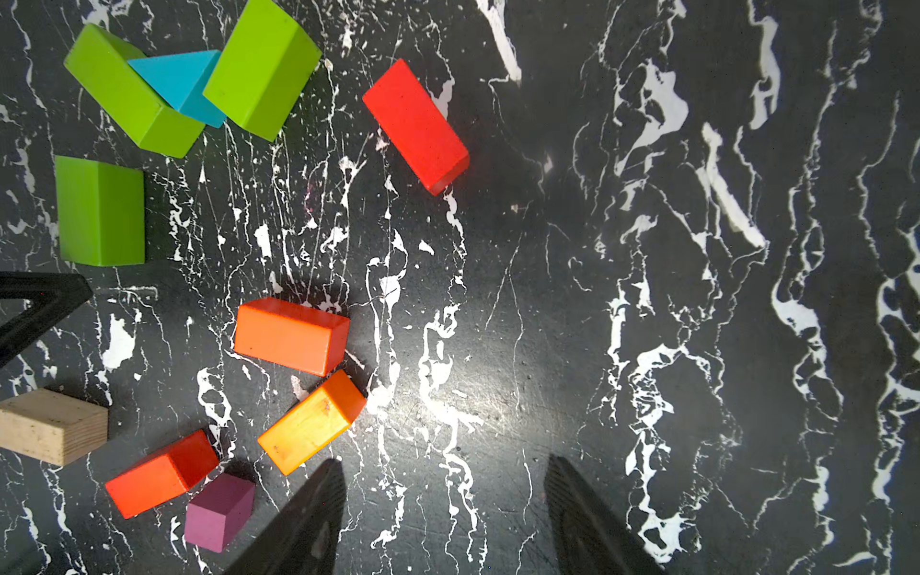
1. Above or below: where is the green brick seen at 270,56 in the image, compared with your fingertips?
above
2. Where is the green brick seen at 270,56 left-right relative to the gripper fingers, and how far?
left by 9.8 centimetres
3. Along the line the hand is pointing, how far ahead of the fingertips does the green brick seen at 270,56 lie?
approx. 14.4 centimetres
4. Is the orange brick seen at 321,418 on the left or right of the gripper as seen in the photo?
left
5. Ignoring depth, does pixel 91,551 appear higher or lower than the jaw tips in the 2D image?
lower
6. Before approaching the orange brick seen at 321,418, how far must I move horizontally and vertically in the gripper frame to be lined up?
left by 8.1 centimetres, then down by 6.8 centimetres
